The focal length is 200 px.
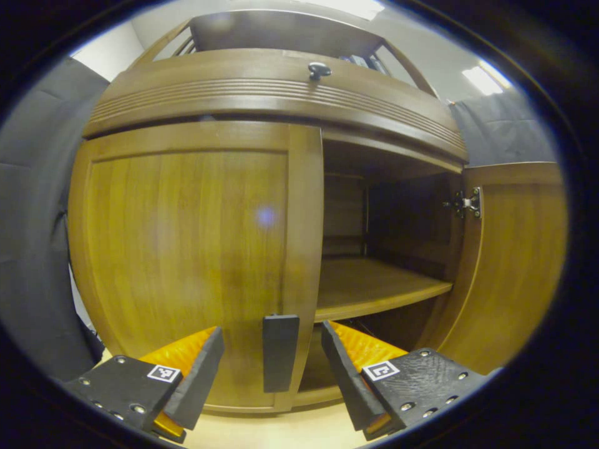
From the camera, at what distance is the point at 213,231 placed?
151 mm

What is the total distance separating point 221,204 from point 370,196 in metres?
0.512

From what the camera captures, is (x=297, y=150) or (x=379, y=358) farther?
(x=297, y=150)

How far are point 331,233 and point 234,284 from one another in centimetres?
43.0

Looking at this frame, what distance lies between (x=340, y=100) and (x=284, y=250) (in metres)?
0.195

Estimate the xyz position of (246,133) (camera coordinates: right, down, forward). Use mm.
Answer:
(-43, -92, 154)

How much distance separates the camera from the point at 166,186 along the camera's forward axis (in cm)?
13.7

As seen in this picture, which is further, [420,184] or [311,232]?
[420,184]

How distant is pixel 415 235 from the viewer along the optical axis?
39.4cm

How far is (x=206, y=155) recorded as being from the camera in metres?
0.145

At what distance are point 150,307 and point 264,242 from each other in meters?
0.137

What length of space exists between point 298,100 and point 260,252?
0.173 m

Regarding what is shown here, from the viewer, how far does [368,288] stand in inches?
10.90

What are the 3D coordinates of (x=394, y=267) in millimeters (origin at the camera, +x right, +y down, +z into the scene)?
(224, 109, 417)

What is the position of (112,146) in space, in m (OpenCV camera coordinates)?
(-0.175, -0.090, 0.113)

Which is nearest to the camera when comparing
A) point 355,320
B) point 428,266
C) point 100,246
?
point 100,246

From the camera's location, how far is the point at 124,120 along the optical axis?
0.115 m

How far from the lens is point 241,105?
0.149 meters

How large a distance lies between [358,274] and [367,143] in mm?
266

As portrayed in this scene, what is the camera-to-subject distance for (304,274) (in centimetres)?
17.6

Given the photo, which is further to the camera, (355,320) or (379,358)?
(355,320)

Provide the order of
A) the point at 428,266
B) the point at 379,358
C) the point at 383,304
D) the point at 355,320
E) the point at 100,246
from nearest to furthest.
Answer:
the point at 379,358
the point at 100,246
the point at 383,304
the point at 428,266
the point at 355,320

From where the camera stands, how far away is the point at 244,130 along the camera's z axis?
153 mm
